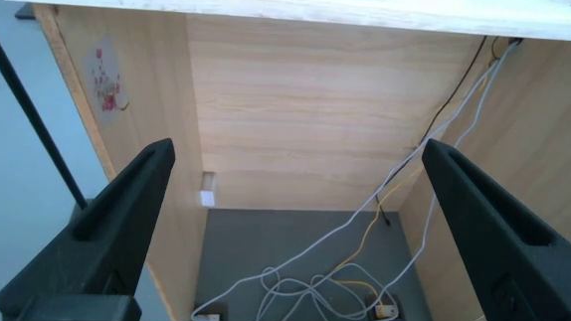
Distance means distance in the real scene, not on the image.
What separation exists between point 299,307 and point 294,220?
306mm

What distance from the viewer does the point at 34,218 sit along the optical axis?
108.9 centimetres

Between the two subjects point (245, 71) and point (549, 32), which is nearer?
point (549, 32)

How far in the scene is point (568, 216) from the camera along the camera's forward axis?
660mm

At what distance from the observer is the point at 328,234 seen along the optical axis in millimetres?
1215

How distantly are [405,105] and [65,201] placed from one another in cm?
114.0

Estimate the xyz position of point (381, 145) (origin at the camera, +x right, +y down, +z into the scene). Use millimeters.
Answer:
(300, -43, 1060)

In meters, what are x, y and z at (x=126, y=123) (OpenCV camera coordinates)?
(-0.186, -0.042, 0.390)

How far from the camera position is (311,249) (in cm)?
117.3

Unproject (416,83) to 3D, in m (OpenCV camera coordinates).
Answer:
(0.346, -0.200, 0.902)

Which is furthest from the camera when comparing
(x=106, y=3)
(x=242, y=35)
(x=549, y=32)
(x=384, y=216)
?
(x=384, y=216)

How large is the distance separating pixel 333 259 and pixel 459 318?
15.53 inches

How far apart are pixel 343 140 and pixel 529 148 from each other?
0.46m

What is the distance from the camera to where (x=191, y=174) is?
2.857ft

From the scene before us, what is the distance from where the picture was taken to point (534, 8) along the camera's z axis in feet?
0.88

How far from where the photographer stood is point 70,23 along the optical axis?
0.855 feet

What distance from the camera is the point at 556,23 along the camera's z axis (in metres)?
0.25

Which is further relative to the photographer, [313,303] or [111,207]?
[313,303]

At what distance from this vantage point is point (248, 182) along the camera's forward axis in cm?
113.7

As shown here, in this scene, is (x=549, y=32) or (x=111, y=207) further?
(x=549, y=32)

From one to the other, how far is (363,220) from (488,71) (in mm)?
659

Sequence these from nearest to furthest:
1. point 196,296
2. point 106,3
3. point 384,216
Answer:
point 106,3, point 196,296, point 384,216

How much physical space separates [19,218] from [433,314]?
1380mm
